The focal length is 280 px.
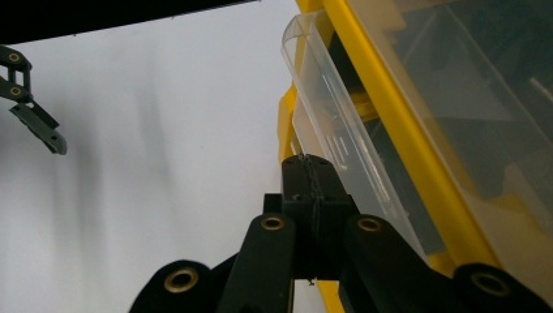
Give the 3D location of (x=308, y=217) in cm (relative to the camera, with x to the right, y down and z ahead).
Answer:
(0.9, 1.7, 8.1)

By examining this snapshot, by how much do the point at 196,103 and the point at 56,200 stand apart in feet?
0.577

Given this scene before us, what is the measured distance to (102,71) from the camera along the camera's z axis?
0.354 meters

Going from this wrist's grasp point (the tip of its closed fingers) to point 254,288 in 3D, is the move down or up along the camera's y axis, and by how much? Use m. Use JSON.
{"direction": "down", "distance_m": 0.019}

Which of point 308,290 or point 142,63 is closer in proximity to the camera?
point 308,290

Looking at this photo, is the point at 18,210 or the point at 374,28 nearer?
the point at 374,28

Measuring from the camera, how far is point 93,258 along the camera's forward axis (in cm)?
26.6

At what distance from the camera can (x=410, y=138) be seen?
85 mm

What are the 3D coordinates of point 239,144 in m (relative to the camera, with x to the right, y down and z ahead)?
(-0.042, -0.014, 0.322)

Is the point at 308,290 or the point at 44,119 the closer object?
the point at 44,119

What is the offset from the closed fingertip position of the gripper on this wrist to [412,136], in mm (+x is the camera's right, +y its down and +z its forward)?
(32, -13, -29)

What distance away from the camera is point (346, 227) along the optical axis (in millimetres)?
75

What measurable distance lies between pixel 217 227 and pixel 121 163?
12.7 centimetres

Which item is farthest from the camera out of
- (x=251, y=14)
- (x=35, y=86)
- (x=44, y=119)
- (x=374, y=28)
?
(x=251, y=14)

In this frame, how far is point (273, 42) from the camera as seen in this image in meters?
0.386

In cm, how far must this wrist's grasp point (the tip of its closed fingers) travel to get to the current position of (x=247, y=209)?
18.9

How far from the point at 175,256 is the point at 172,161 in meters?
0.100

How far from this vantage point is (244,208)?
292 mm

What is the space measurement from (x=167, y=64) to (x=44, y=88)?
146 mm

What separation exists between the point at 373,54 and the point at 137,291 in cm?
27.6

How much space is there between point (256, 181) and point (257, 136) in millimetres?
55

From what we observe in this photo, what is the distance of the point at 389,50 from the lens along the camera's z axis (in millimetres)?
94

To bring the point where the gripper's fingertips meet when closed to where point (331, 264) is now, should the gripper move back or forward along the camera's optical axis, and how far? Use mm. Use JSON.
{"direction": "back", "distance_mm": 30}

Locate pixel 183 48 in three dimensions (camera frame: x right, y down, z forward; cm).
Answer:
(-12.3, -14.3, 37.4)

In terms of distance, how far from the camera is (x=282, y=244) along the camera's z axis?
6.7 centimetres

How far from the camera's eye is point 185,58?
369 mm

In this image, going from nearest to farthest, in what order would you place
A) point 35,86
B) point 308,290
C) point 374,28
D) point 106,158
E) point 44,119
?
point 374,28, point 44,119, point 308,290, point 106,158, point 35,86
